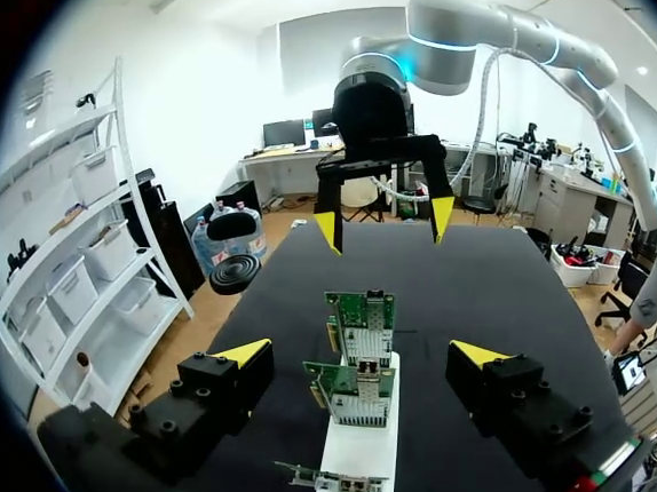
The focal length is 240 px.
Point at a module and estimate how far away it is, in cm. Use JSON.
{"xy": [362, 322], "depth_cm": 23.3}
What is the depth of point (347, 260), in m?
0.527
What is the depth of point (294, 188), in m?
3.209
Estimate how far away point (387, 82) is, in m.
0.178
